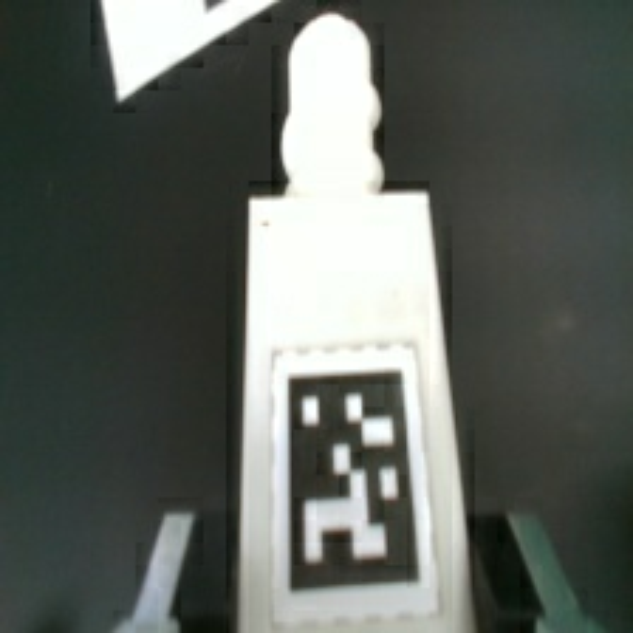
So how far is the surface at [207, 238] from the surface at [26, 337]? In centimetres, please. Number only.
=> 9
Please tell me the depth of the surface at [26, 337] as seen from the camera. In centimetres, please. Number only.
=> 22
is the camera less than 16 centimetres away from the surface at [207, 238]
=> No.
